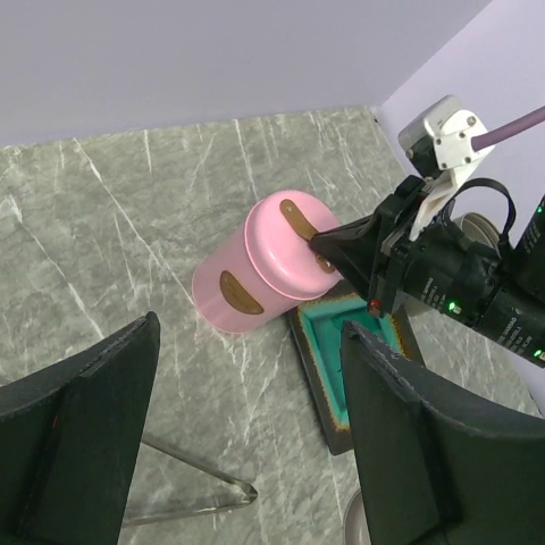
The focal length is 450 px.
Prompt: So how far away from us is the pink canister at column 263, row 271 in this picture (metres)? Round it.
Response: About 0.40 m

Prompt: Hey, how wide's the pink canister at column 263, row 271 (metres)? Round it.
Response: About 0.09 m

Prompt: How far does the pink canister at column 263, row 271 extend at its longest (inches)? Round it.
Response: About 7 in

